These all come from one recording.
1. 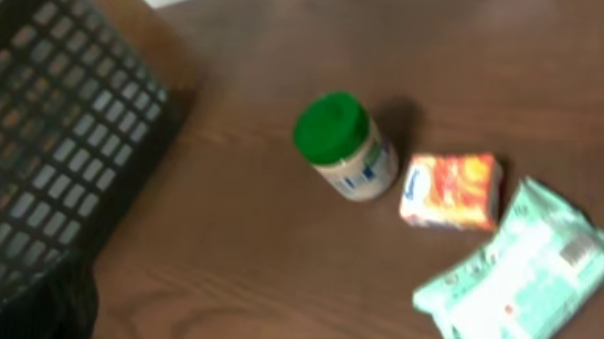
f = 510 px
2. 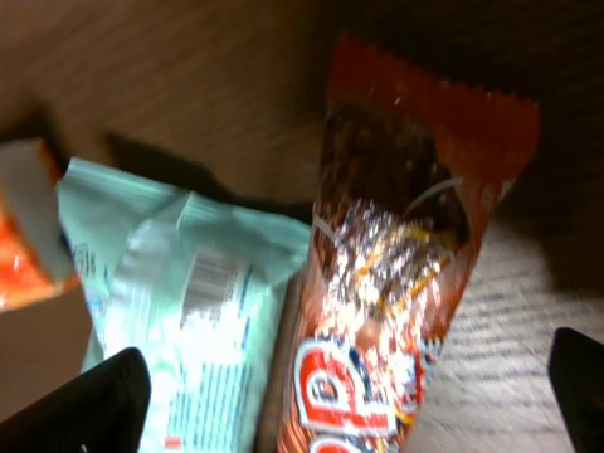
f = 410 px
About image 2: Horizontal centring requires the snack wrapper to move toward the right.
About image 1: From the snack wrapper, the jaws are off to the left as seen in the photo.
